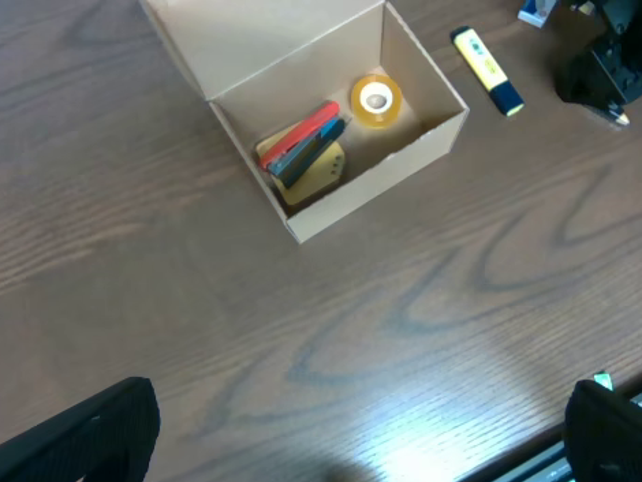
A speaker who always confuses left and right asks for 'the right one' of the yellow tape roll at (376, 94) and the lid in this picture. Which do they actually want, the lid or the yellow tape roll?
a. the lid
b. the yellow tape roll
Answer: a.
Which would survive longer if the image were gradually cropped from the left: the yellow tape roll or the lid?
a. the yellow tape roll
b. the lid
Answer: a.
